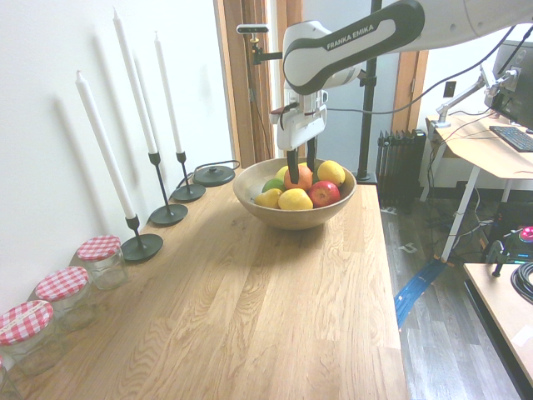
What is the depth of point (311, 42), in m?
0.569
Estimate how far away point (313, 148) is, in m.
0.847
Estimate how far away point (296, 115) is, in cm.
72.2
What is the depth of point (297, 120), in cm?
72.9
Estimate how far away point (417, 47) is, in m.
0.511
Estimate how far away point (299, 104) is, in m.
0.730
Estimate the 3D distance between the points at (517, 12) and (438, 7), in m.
0.097
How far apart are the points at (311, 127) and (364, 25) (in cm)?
30.5
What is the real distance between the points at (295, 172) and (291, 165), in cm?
2.1
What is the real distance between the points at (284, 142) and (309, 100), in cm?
10.8
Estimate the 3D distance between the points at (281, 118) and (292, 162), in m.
0.120
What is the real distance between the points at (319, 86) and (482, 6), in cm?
25.4
